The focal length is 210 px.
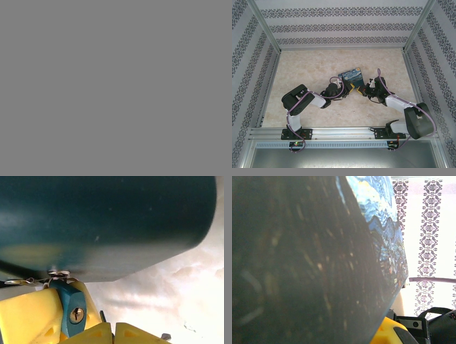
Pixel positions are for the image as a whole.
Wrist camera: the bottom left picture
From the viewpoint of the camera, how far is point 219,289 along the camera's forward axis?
0.468 feet

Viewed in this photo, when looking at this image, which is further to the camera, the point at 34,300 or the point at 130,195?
the point at 34,300

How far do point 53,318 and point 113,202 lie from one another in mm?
80

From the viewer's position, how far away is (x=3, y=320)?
0.109 meters

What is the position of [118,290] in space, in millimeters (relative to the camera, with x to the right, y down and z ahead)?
(8, 38, 270)

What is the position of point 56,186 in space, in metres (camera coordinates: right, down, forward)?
(-0.013, -0.017, 0.050)

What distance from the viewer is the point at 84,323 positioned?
119 mm

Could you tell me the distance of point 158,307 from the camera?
0.205 metres

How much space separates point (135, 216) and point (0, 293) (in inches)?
6.84

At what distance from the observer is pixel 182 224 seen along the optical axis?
5.7cm

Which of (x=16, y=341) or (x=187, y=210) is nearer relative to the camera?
(x=187, y=210)

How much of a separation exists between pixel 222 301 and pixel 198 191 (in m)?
0.112

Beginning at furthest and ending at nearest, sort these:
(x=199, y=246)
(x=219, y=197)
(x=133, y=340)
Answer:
1. (x=199, y=246)
2. (x=219, y=197)
3. (x=133, y=340)

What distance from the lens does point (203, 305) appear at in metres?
0.158

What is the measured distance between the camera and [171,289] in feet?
0.607

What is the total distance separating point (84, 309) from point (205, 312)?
0.094m

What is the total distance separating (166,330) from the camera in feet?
0.666
